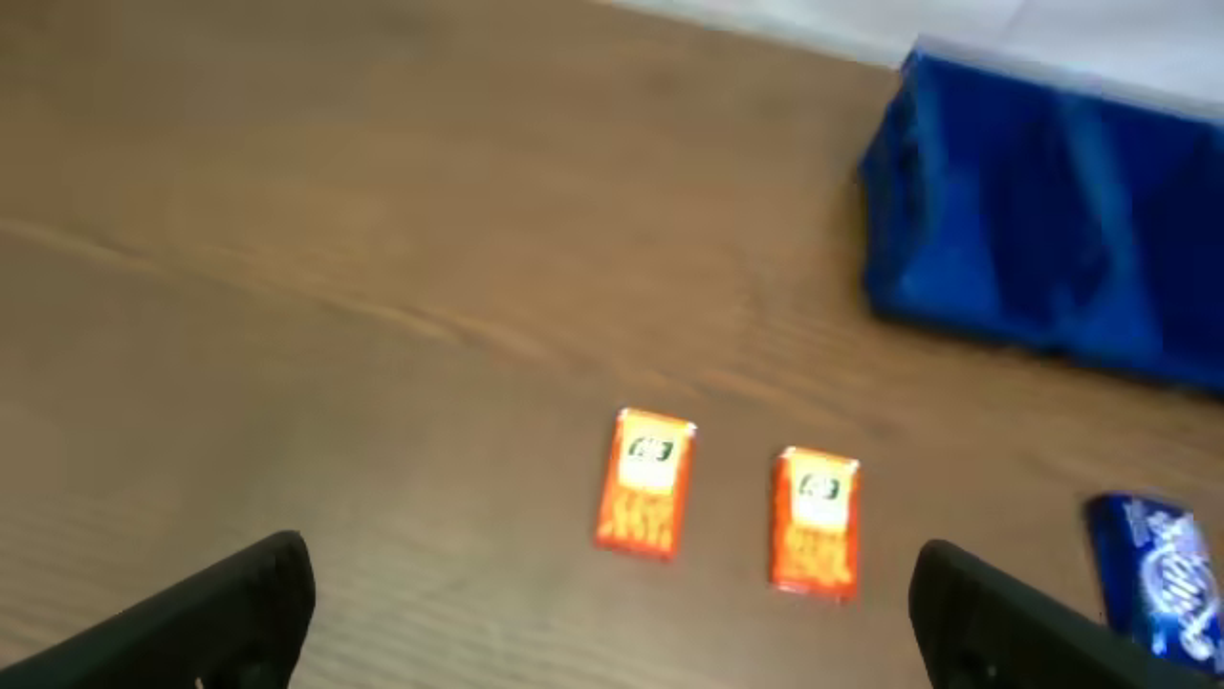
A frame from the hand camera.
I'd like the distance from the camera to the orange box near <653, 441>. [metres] 0.301 m
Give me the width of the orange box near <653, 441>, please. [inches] 1.5 in
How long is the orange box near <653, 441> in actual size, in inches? 2.6 in
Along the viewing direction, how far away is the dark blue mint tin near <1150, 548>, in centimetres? 28.0 cm
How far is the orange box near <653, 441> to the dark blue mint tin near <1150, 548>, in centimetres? 23.1 cm
